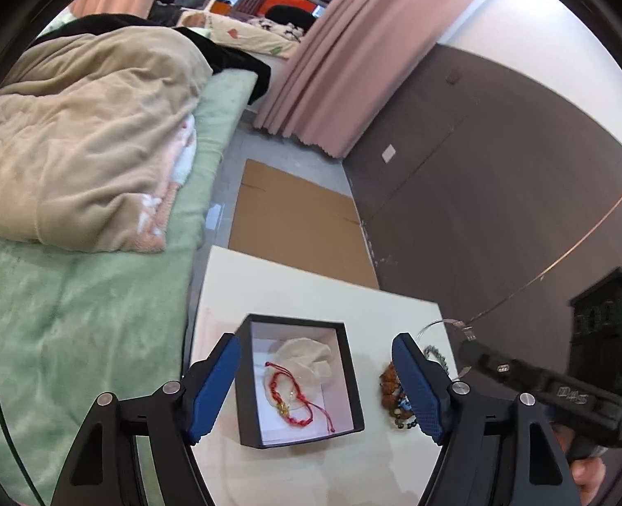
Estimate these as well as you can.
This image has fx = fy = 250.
Could you figure out which of the brown wall near <498, 168> and the spot at pixel <124, 283> is farther away? the brown wall near <498, 168>
what is distance between the brown wall near <498, 168> and the white table near <313, 287>
A rough figure will do. roughly 84 centimeters
What's the distance to the white table near <313, 287> from the camera position? A rough figure will do. roughly 34 centimeters
How much is the distance from the spot at pixel <327, 446> to the pink curtain near <333, 73>? A rough figure will do. roughly 161 centimeters
Straight-line distance, the spot at pixel <482, 292> to the cream pouch near <307, 352>? A rough figure will do. roughly 71 centimeters
depth of the pink curtain near <333, 73>
A rough figure will do. roughly 121 centimeters
How far is the spot at pixel <331, 361> from where the picture was taken? A rough figure will do. roughly 24 centimeters
